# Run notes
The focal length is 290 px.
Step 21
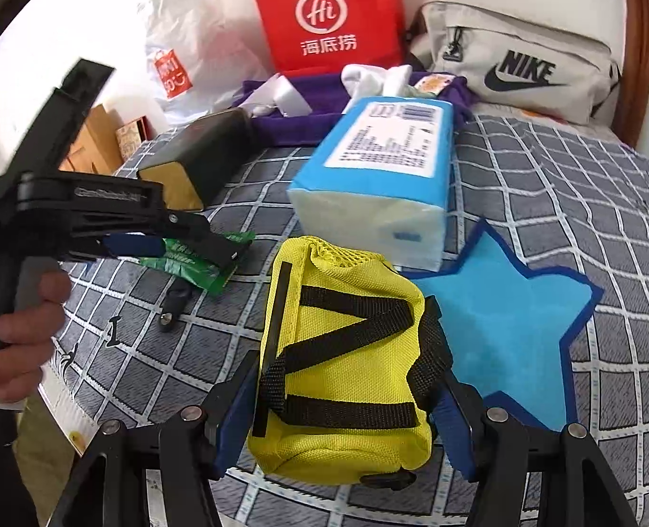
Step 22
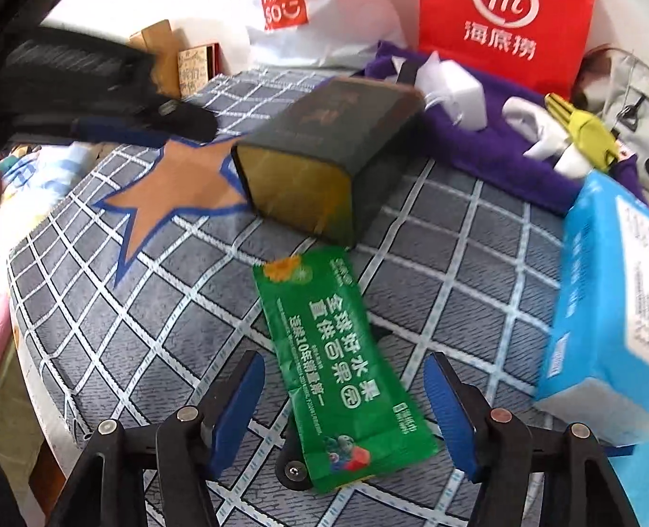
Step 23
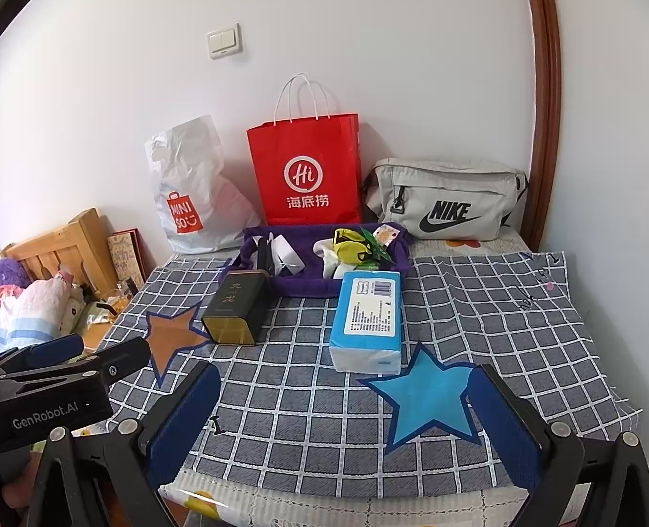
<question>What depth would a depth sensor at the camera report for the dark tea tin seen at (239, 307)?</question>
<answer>About 16 inches.</answer>
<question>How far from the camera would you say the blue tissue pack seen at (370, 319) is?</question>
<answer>About 15 inches.</answer>
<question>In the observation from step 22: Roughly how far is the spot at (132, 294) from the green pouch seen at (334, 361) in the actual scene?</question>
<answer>About 6 inches.</answer>
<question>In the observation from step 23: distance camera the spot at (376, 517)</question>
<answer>About 8 inches.</answer>
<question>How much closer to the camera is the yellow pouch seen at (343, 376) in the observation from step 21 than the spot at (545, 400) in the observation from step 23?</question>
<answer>7 inches.</answer>
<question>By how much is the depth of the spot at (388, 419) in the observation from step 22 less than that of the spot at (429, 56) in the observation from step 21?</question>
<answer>10 inches.</answer>
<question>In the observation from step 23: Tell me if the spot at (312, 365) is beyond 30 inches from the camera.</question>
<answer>No.</answer>
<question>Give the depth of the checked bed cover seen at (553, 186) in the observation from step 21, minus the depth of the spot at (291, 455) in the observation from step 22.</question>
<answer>3 inches.</answer>
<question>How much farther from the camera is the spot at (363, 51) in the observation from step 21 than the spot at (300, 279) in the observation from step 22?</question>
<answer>9 inches.</answer>
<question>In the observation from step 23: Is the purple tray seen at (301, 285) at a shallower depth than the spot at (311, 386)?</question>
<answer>No.</answer>
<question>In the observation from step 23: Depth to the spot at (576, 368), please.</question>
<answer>About 11 inches.</answer>
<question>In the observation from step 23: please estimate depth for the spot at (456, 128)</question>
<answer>About 25 inches.</answer>
